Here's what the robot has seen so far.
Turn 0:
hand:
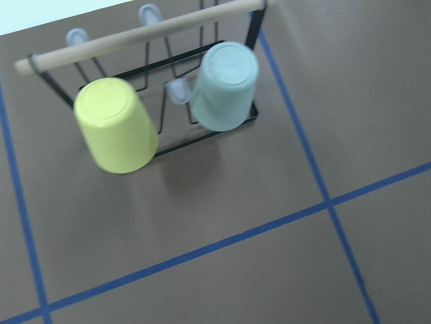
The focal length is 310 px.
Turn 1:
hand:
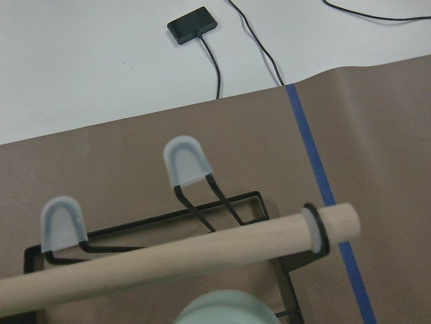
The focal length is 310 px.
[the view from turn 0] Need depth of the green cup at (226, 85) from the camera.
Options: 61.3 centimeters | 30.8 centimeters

30.8 centimeters

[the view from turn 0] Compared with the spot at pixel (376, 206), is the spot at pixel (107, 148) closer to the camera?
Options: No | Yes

Yes

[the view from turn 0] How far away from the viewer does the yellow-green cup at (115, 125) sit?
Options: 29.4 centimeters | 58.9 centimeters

29.4 centimeters

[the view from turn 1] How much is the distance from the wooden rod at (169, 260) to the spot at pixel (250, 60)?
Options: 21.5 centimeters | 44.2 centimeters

44.2 centimeters

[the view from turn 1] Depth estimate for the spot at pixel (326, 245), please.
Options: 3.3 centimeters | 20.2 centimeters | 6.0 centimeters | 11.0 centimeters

11.0 centimeters

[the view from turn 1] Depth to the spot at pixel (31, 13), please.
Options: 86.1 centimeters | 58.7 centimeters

58.7 centimeters

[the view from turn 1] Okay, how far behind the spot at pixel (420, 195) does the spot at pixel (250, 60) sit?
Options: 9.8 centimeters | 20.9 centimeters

20.9 centimeters

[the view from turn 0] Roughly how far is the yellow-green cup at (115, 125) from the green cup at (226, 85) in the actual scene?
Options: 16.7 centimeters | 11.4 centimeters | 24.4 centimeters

11.4 centimeters

